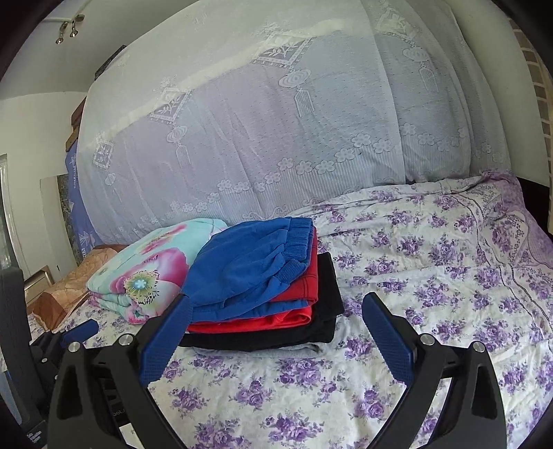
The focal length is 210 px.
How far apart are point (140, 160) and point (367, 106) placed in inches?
32.91

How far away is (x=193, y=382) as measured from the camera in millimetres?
262

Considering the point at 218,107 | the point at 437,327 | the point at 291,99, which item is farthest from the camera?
the point at 218,107

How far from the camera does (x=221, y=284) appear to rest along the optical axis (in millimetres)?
288

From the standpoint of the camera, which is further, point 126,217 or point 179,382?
point 126,217

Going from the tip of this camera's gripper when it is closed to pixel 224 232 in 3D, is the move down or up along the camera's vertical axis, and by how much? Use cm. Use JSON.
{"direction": "up", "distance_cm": 4.1}

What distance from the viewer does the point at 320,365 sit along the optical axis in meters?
0.260

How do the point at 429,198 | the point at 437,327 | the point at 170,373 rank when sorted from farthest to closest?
the point at 429,198 → the point at 170,373 → the point at 437,327

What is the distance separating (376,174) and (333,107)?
21.6cm

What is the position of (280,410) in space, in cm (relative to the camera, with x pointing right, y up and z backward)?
(0.3, -22.1, -20.2)

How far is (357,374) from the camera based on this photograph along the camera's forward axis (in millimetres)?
230

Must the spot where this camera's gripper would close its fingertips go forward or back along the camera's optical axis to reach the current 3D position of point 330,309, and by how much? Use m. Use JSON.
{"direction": "forward", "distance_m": 0.146}

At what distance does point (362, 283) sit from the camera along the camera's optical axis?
0.406 m

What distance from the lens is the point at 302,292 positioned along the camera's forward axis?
0.257m

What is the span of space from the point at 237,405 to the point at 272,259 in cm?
21.5

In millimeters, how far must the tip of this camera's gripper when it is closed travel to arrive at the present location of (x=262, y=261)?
156

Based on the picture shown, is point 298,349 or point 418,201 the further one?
point 418,201

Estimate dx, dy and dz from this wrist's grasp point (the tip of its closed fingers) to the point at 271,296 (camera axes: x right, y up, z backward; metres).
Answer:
(-0.010, -0.041, -0.132)

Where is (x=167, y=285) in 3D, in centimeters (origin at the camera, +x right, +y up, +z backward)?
(-26.3, -12.0, -45.0)

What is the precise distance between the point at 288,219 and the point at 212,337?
222 millimetres

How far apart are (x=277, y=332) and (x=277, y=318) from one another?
23 millimetres

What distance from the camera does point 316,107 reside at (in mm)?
503

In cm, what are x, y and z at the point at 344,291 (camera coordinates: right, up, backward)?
(13.5, -11.4, -40.7)

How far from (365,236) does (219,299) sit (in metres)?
0.358

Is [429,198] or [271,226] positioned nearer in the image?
[271,226]

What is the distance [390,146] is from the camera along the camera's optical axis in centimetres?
46.9

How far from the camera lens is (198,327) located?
0.295m
